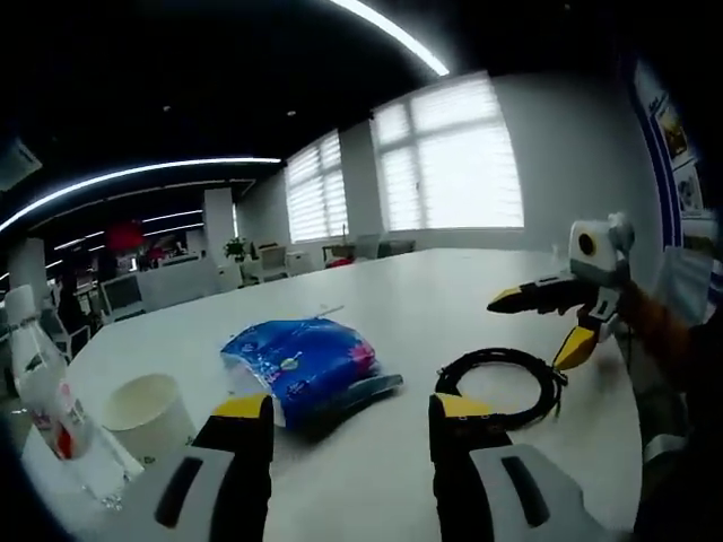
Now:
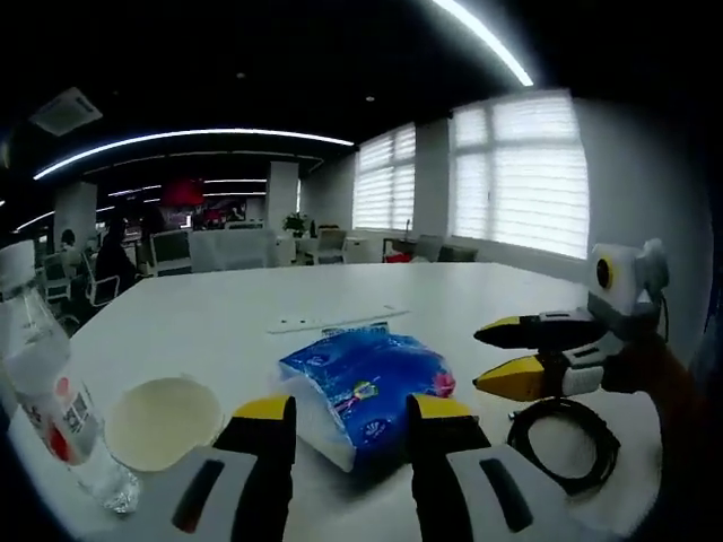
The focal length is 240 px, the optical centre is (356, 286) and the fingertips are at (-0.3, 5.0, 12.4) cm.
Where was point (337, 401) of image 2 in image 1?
[267, 375]
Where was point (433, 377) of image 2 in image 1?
[350, 348]
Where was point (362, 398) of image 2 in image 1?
[287, 370]
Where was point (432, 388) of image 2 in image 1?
[350, 358]
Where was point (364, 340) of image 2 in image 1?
[284, 326]
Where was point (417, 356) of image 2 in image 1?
[332, 333]
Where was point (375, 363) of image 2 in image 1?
[296, 343]
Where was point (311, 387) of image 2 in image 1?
[246, 366]
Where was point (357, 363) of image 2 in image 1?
[282, 344]
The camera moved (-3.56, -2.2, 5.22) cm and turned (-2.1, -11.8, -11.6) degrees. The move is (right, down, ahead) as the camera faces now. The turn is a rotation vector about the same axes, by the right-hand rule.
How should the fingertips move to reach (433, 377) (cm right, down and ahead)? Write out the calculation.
Match in image 1: (350, 348)
Lens distortion: too large to triangulate
Estimated depth ≈ 19.2 cm
Right of the camera ≈ 6.7 cm
Down from the camera ≈ 8.0 cm
From the fingertips = (right, down, depth) - fingertips = (6.7, 8.0, 19.2) - (-0.3, 5.0, 12.4) = (7.0, 3.0, 6.8) cm
Would the fingertips close on that exact spot? no
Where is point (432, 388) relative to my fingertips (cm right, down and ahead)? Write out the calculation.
Match in image 1: (350, 358)
Lens distortion: too large to triangulate
Estimated depth ≈ 18.1 cm
Right of the camera ≈ 6.3 cm
Down from the camera ≈ 8.6 cm
From the fingertips = (right, down, depth) - fingertips = (6.3, 8.6, 18.1) - (-0.3, 5.0, 12.4) = (6.6, 3.6, 5.7) cm
Would the fingertips close on that exact spot? no
